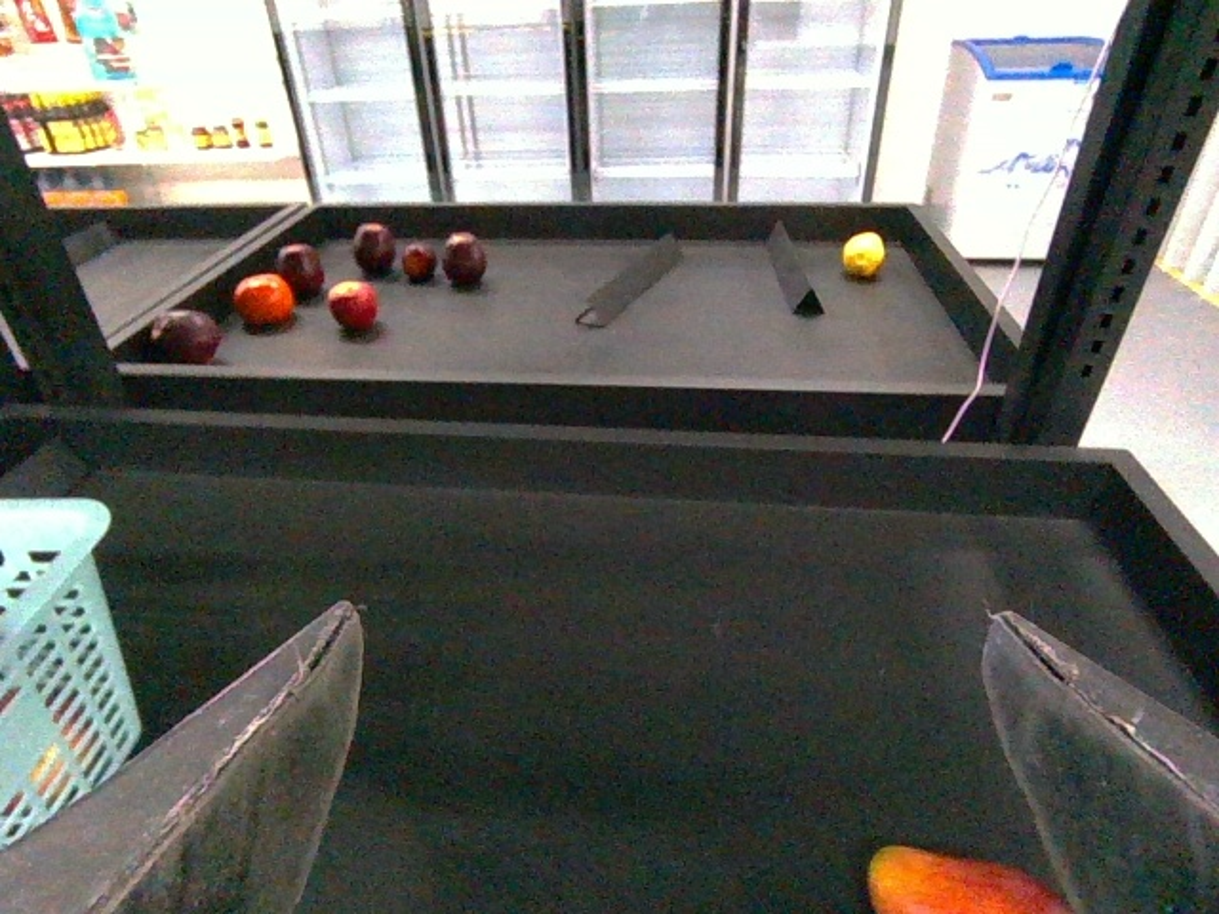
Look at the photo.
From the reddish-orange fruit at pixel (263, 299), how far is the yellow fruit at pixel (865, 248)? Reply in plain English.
The distance of the reddish-orange fruit at pixel (263, 299) from the yellow fruit at pixel (865, 248) is about 96 centimeters.
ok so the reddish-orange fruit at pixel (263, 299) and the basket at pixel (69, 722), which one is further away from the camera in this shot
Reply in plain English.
Looking at the reddish-orange fruit at pixel (263, 299) and the basket at pixel (69, 722), the one further back is the reddish-orange fruit.
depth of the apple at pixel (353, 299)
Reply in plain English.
The apple at pixel (353, 299) is at a depth of 111 centimeters.
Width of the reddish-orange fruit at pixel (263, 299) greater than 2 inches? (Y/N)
Y
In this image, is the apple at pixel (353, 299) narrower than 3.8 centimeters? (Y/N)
N
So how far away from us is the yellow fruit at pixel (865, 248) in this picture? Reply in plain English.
The camera sees the yellow fruit at pixel (865, 248) at a depth of 125 centimeters.
